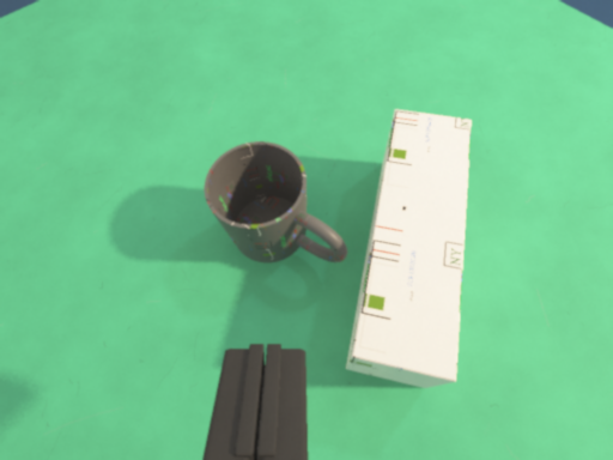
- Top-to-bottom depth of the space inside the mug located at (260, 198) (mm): 69 mm
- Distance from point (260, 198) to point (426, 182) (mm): 147 mm
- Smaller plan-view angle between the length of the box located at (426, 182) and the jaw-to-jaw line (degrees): 77 deg
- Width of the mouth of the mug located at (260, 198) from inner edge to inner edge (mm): 67 mm
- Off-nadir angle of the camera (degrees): 26 deg
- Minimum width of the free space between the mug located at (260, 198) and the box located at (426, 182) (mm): 15 mm
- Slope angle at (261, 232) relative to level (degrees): 89 deg
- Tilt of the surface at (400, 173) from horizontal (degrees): 0 deg
